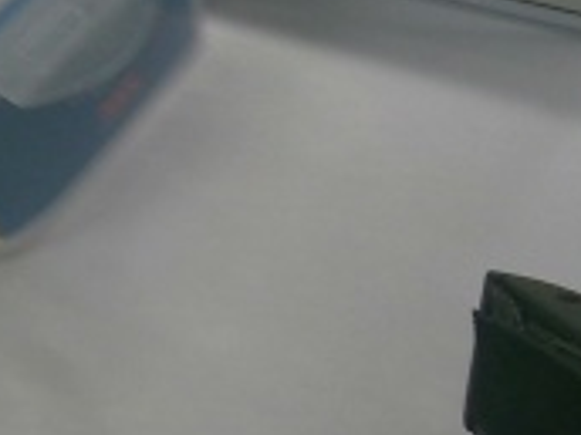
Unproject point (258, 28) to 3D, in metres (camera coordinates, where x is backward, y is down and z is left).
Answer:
(-0.258, -0.064, 0.012)

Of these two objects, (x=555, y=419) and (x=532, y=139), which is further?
(x=532, y=139)

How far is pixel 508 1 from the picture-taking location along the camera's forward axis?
0.825ft

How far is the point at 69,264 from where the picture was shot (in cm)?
19.9

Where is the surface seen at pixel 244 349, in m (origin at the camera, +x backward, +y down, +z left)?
(-0.182, 0.033, 0.012)

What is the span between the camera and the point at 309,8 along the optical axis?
26.2cm

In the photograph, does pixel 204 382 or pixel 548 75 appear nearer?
pixel 204 382

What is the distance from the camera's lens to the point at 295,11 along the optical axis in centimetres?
26.1

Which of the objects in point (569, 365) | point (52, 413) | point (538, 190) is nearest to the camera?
point (569, 365)

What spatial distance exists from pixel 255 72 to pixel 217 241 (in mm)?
68

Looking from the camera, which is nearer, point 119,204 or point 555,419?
point 555,419

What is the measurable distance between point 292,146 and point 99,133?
0.06m

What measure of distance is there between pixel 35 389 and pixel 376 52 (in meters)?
0.15

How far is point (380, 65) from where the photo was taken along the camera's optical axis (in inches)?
9.54

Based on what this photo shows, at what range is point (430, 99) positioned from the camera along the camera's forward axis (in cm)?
23.2

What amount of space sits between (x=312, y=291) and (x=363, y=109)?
0.217ft

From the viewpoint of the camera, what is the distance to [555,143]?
220 mm

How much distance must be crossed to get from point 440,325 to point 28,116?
11.5 centimetres

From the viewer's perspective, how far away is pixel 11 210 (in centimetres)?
19.2

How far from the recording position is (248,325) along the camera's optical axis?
18.6cm

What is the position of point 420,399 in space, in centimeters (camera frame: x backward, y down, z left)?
(-17.3, 4.2, -2.9)

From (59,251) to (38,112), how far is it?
41mm

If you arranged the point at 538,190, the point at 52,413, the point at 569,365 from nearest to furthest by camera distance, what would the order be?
the point at 569,365, the point at 52,413, the point at 538,190
